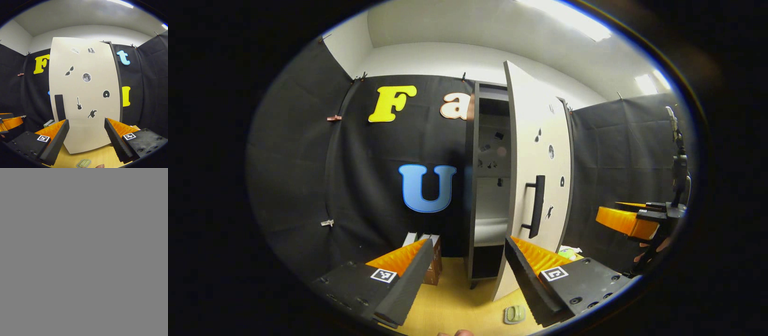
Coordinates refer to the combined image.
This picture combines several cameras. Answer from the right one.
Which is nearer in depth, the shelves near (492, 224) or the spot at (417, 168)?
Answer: Closer: the shelves near (492, 224)
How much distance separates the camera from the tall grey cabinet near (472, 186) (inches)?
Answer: About 17.8 in from the camera.
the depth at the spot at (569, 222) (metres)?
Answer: The depth is 1.009 m.
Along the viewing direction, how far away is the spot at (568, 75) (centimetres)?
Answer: It's roughly 118.3 cm from the lens.
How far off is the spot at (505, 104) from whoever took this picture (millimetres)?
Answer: Close to 558 mm.
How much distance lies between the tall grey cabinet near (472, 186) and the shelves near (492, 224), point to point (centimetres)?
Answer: I get 35.6 cm.
